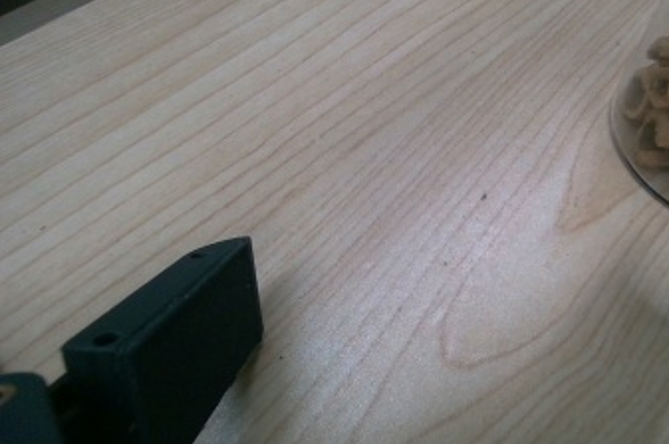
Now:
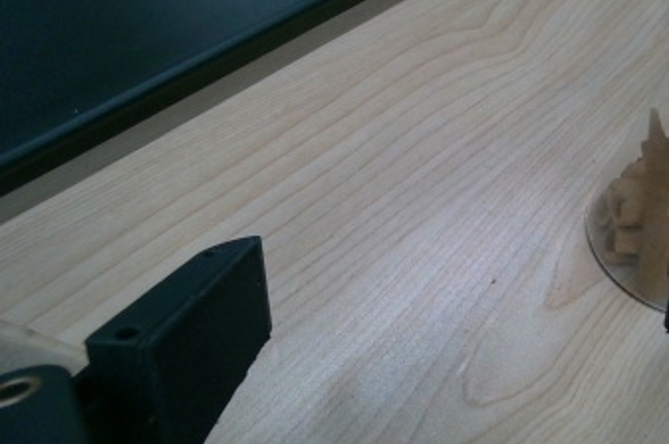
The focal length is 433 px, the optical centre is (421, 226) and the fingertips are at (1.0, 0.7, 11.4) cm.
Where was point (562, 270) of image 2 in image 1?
[580, 180]
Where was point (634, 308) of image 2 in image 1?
out of view
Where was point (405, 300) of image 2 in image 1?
[361, 224]
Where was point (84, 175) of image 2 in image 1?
out of view
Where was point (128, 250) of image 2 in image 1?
out of view
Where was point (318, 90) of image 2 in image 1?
out of view
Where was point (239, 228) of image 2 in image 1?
[138, 138]
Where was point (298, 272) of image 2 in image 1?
[214, 192]
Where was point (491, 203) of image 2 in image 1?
[480, 97]
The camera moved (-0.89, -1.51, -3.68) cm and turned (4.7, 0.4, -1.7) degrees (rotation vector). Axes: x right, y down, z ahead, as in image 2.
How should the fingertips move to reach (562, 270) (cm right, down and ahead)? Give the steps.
Same point in image 1: (580, 180)
Lens distortion: small
Without the rotation = (580, 180) rotated by (-4.7, -0.4, 1.7) degrees = (577, 220)
Parallax in y = 220 - 270 = -50 px
Pixels from centre = 220 - 226 = -6 px
Depth = (focal length × move down - pixels from centre × move ahead) / parallax = (433 × (-1.51) - (-6) × (-3.68)) / (-50) = (-653.83 - 22.08) / (-50) = -675.91 / (-50) = 13.5 cm
Right of the camera = (x - centre x) × depth / focal length = (562 - 421) × 13.5 / 433 = 4.4 cm
Down from the camera = (y - centre y) × depth / focal length = (270 - 226) × 13.5 / 433 = 1.4 cm
Offset = (right, down, depth) - fingertips = (4.4, 1.4, 13.5) - (1.0, 0.7, 11.4) = (3.4, 0.7, 2.1) cm
Between the fingers? no
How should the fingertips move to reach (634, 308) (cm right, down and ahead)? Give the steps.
Same point in image 1: out of view, so can't triangulate
Depth by eye ≈ 13.1 cm
Right of the camera = (x - centre x) × depth / focal length = (634 - 421) × 13.1 / 433 = 6.4 cm
Down from the camera = (y - centre y) × depth / focal length = (308 - 226) × 13.1 / 433 = 2.5 cm
Offset = (right, down, depth) - fingertips = (6.4, 2.5, 13.1) - (1.0, 0.7, 11.4) = (5.4, 1.8, 1.7) cm
Between the fingers? no
